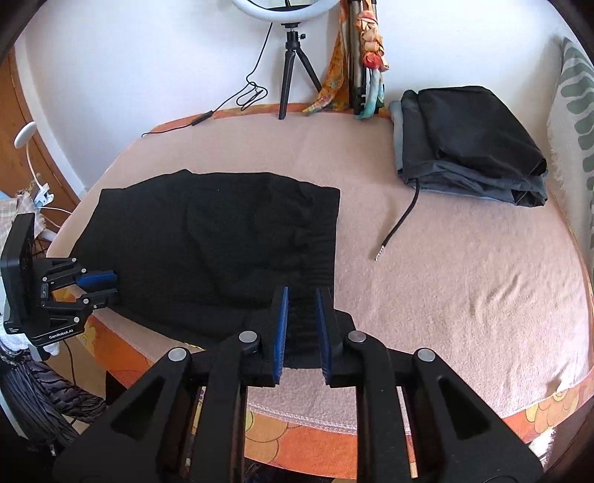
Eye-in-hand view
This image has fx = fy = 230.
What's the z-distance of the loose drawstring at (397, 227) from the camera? Roughly 10.0 in.
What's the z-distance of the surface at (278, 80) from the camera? Roughly 19.3 in.
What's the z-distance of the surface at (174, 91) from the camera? Roughly 21.2 in.
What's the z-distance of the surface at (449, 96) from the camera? Roughly 12.0 in.
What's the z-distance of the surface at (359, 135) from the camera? Roughly 15.5 in.
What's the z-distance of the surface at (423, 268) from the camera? Roughly 8.7 in.
